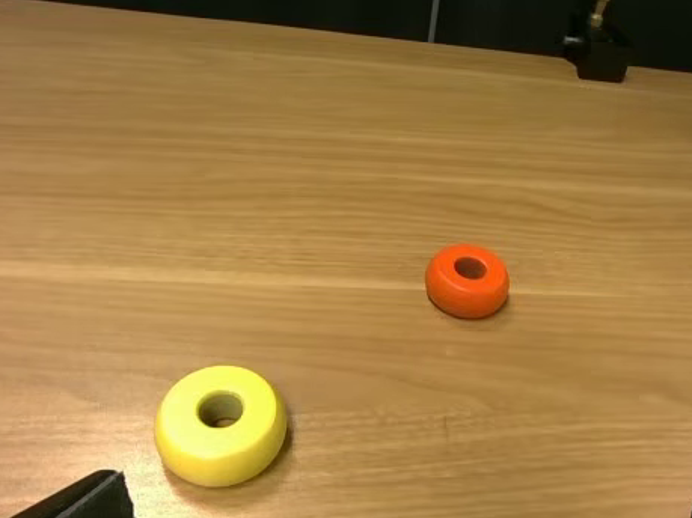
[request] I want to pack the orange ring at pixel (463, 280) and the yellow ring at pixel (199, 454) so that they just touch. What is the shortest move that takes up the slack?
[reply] 101 mm.
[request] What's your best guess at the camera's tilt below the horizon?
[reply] 40°.
